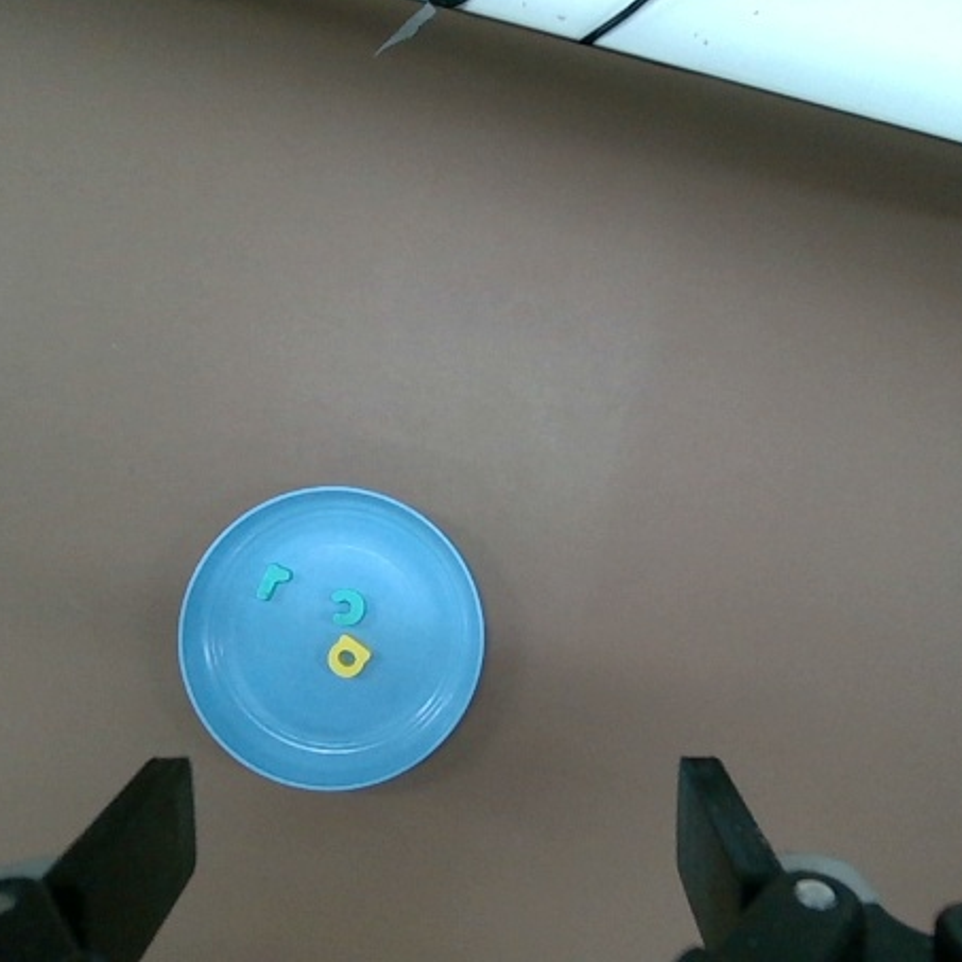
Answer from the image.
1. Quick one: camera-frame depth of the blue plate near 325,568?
55.8 cm
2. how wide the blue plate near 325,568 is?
19.9 cm
